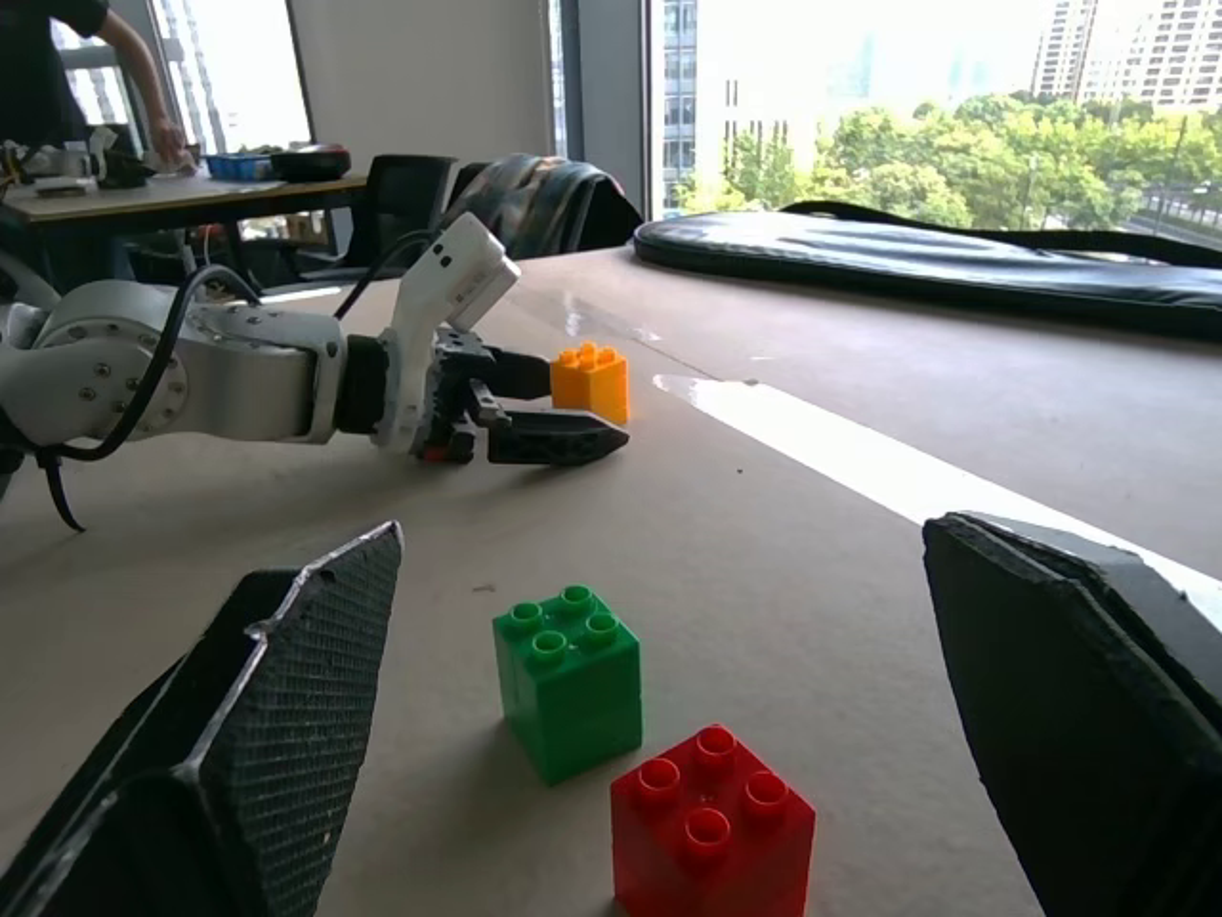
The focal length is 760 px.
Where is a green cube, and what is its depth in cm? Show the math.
Location: (566, 654)
Opposite edges: (543, 600), (601, 762)
Span in the image = √((601 − 543)² + (762 − 600)²) = 172 px
Actual span ≈ 4.7 cm
Distance from the camera = focal length × actual span / span in the image = 760 × 4.7 / 172 = 20.8 cm
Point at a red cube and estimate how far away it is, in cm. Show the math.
Location: (711, 831)
Opposite edges: (613, 821), (814, 821)
Span in the image = 814 − 613 = 201 px
Actual span ≈ 4.1 cm
Distance from the camera = focal length × actual span / span in the image = 760 × 4.1 / 201 = 15.5 cm
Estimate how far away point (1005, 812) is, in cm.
8.2
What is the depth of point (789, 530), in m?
0.309
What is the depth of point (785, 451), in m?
0.376
